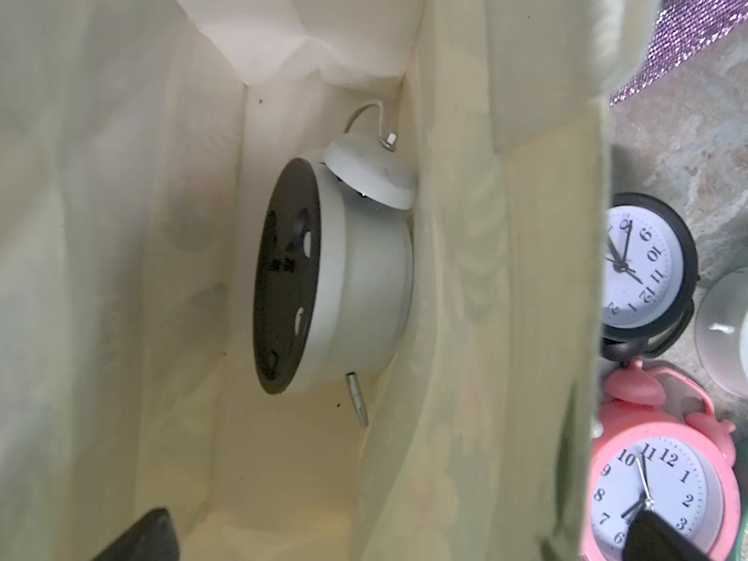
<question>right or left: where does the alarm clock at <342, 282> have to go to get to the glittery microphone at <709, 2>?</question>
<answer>Right.</answer>
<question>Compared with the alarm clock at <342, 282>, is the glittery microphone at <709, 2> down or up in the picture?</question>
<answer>Up.</answer>
